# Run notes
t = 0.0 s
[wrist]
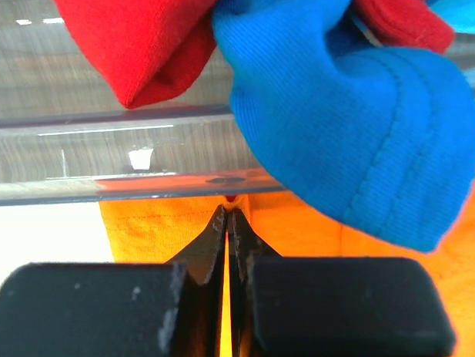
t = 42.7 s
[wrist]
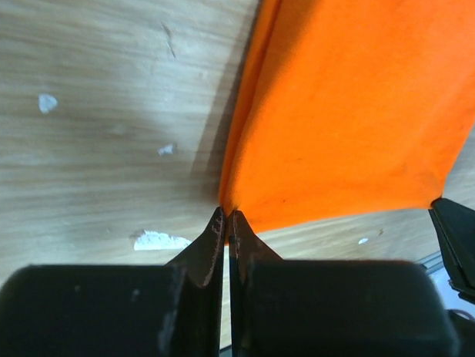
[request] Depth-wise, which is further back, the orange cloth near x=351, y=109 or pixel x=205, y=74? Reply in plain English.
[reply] The more distant is the orange cloth near x=351, y=109.
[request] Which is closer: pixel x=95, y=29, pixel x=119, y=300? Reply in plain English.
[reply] Pixel x=119, y=300 is closer.
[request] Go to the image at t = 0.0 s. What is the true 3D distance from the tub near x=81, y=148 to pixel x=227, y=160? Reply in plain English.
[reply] approx 7.4 centimeters
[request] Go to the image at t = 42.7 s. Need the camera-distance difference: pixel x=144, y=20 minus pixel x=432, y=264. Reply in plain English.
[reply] Around -44.6 centimeters, I think.
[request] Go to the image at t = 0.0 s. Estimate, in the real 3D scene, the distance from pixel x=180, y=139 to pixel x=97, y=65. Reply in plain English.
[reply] It's about 8.4 centimeters.
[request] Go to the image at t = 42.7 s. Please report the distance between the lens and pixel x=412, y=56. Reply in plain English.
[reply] Maybe 18.0 centimeters.
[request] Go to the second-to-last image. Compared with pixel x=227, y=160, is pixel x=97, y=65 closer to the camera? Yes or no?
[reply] yes
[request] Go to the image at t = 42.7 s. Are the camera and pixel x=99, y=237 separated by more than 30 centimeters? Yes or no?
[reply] no
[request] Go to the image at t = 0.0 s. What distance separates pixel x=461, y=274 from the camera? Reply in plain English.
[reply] Roughly 17.3 centimeters.
